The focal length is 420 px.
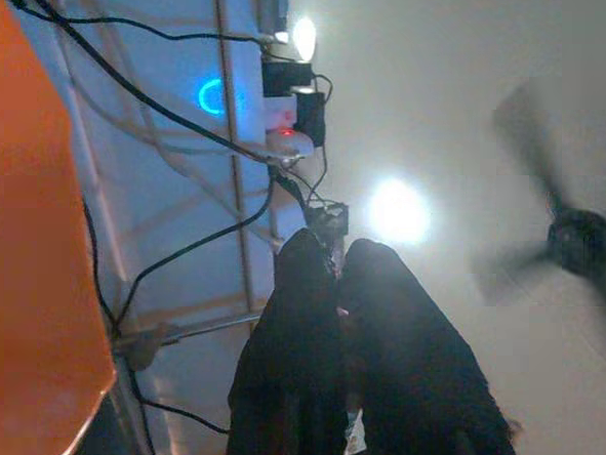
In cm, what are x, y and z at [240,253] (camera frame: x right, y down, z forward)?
(-8.5, 3.6, 56.4)

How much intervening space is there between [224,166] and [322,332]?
1.512 feet

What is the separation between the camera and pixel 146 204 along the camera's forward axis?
0.50 metres

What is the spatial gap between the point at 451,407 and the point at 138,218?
19.50 inches

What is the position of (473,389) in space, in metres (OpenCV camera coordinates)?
(0.025, 0.024, 0.061)

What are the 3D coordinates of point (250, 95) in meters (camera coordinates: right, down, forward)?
(-0.061, -0.155, 0.485)

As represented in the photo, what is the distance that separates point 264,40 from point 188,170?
173 mm

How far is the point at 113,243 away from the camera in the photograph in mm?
500

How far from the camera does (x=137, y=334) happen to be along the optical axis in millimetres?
495

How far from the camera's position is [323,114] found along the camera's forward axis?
604mm

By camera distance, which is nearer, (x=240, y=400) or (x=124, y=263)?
(x=240, y=400)

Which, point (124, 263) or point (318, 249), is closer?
point (318, 249)

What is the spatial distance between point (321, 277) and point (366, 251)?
0.045 ft

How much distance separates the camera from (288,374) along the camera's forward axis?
6.1 cm

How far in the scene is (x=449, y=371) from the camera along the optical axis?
0.06m

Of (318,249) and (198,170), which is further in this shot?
(198,170)

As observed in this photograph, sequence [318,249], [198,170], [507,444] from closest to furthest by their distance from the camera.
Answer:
[507,444]
[318,249]
[198,170]

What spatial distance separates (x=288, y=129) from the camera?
0.55 metres

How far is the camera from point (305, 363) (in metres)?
0.06

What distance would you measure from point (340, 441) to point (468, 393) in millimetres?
20

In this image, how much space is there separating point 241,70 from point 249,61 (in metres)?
0.01

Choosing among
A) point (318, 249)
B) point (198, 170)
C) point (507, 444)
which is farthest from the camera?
point (198, 170)

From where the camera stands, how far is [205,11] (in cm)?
42.5
